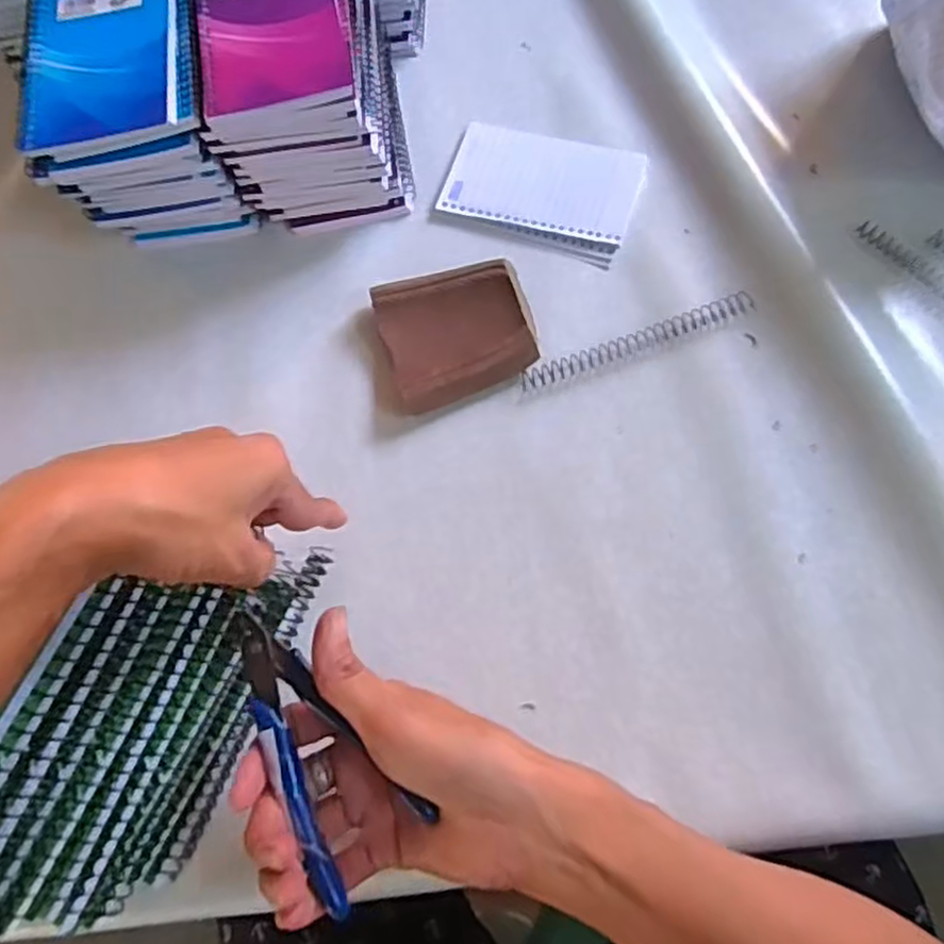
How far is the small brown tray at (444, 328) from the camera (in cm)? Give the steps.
Edge pixels: (381, 355), (533, 320)
Real size ~ 9.6 cm
Size in the image = sqrt((533 - 381)**2 + (355 - 320)**2) = 156 px
Focal length ~ 730 px
Distance = focal length * real size / size in the image = 730 * 9.6 / 156 = 44.9 cm
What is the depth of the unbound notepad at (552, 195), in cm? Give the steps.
Edge pixels: (454, 155), (635, 213)
Real size ~ 13.0 cm
Size in the image = sqrt((635 - 454)**2 + (213 - 155)**2) = 190 px
Distance = focal length * real size / size in the image = 730 * 13.0 / 190 = 49.9 cm
